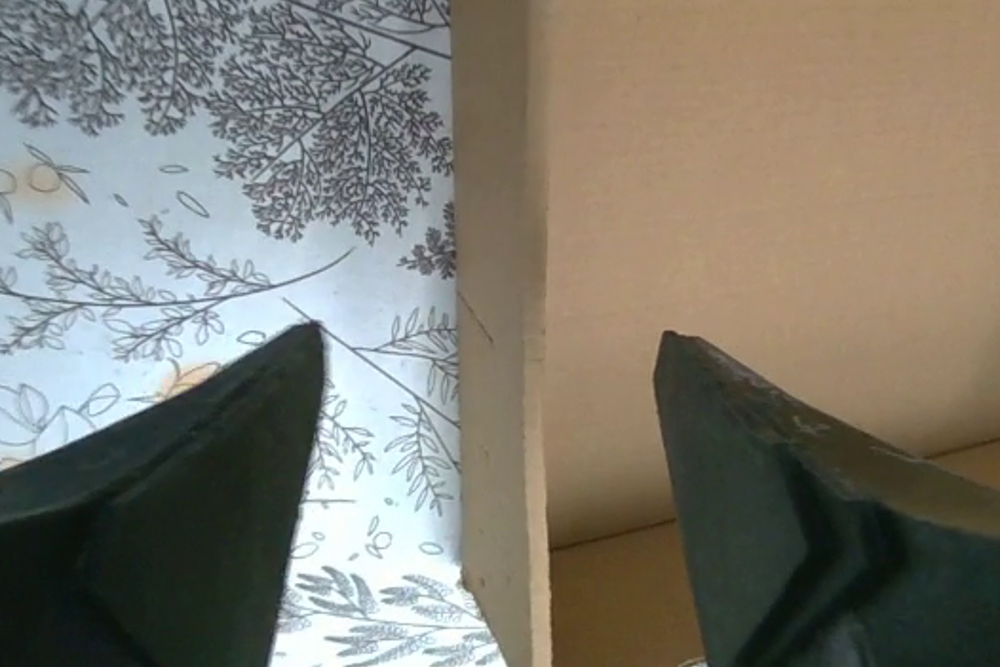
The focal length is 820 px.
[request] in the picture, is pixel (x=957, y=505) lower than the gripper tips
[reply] Yes
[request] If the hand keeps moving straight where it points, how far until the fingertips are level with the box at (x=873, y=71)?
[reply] ~4.9 in
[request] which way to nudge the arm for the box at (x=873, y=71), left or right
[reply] Right
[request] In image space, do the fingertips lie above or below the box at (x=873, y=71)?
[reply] Below
